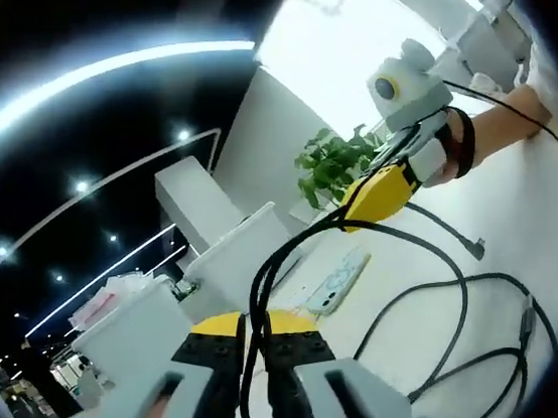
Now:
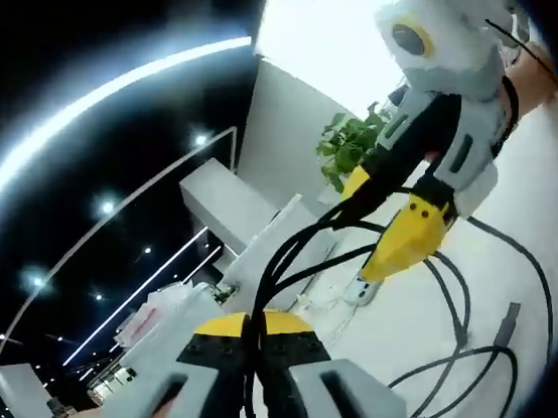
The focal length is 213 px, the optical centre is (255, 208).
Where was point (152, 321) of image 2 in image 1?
[108, 307]
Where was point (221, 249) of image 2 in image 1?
[185, 248]
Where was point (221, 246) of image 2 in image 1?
[185, 245]
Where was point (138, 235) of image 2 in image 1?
[106, 220]
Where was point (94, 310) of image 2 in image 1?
[53, 291]
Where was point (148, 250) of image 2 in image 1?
[114, 238]
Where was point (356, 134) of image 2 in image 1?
[337, 152]
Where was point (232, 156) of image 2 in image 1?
[211, 157]
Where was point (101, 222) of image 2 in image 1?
[74, 199]
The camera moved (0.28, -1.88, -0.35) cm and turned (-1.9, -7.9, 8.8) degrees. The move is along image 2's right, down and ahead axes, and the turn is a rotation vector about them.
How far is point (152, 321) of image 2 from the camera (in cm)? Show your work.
Same point in image 1: (108, 307)
Lens distortion: too large to triangulate
Depth ~ 55.8 cm
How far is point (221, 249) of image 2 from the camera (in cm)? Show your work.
Same point in image 1: (185, 248)
Lens distortion: small
With the camera's turn undone = (185, 248) rotated by (1.9, 7.9, -8.8) degrees = (223, 247)
Parallax in x = 223 - 221 = 2 px, too small to triangulate
Depth ~ 541.8 cm
